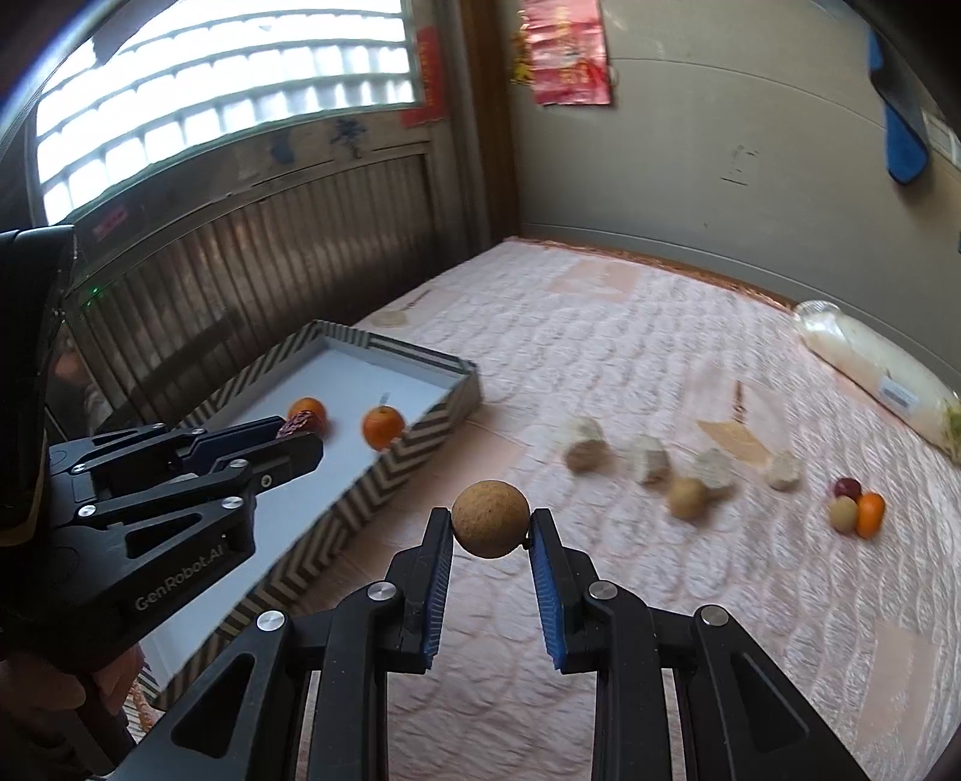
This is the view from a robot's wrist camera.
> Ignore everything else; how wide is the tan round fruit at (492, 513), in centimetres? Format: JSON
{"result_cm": 2.4}
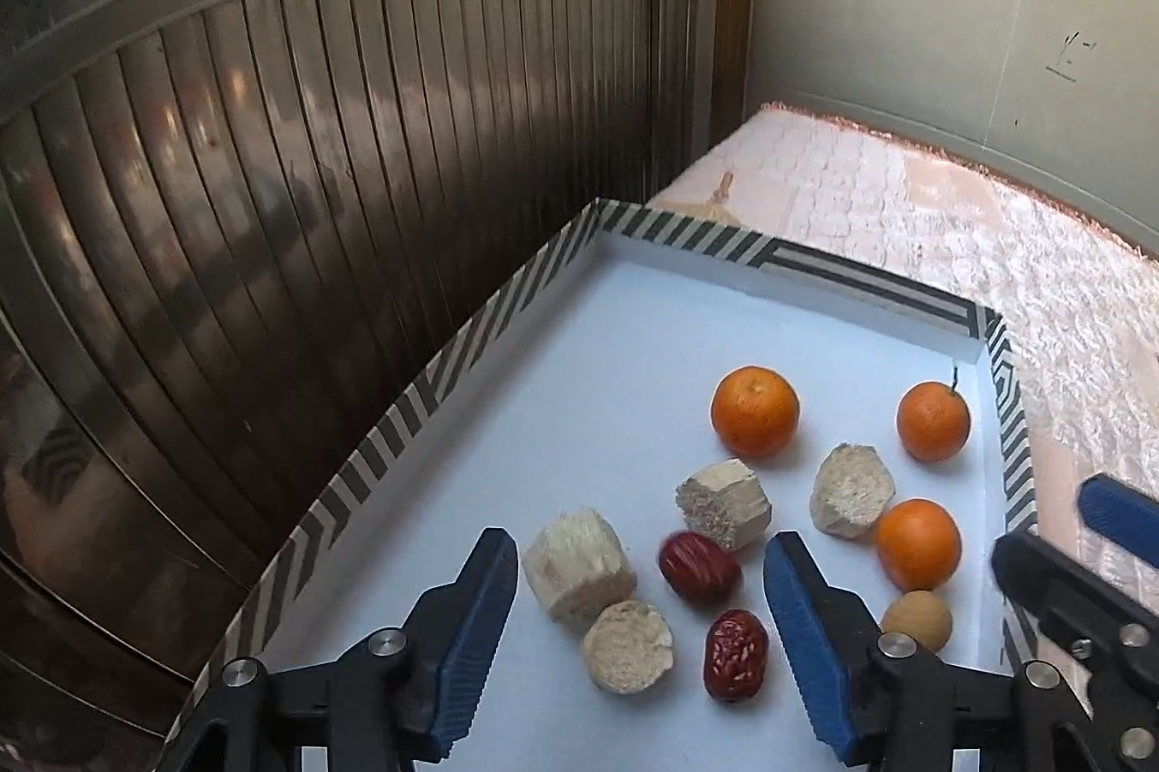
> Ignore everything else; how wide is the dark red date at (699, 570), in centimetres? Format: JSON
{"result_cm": 2.7}
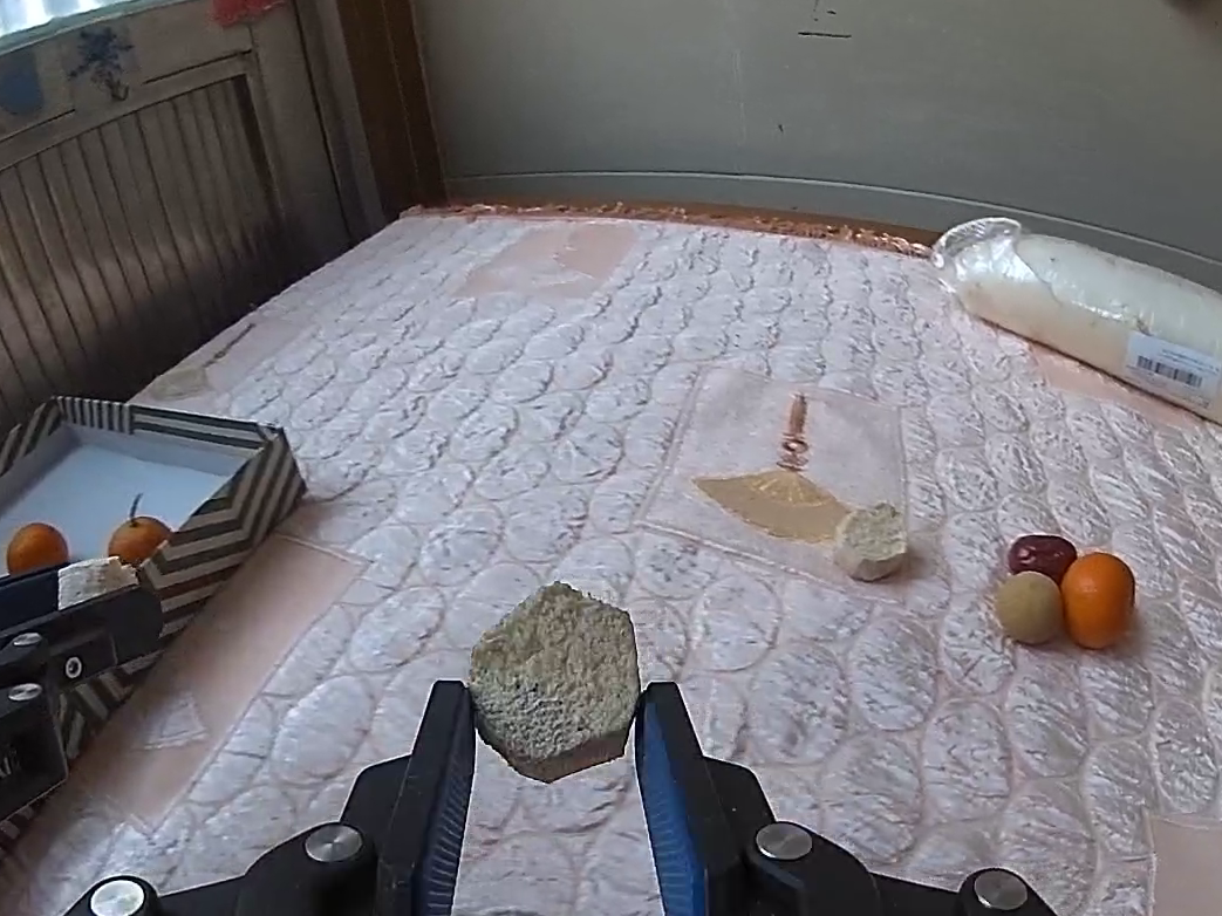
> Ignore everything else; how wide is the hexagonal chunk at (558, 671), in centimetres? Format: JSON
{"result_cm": 2.7}
